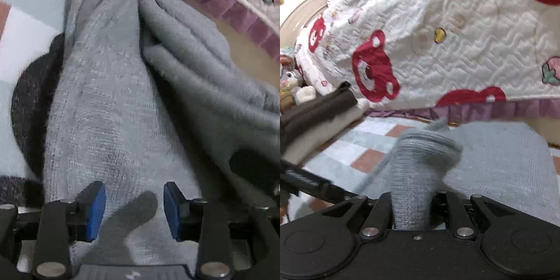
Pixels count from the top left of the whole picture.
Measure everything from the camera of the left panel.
Input: is the spot at [244, 33] further away than 70 cm from cam
Reply YES or NO.
Output: NO.
Input: Please report the distance between the lens and the spot at [64, 20]. Use centimetres.
Output: Around 23.2 cm.
Input: What's the camera's distance to the spot at [60, 174] in centimetres?
Output: 14.2 cm.
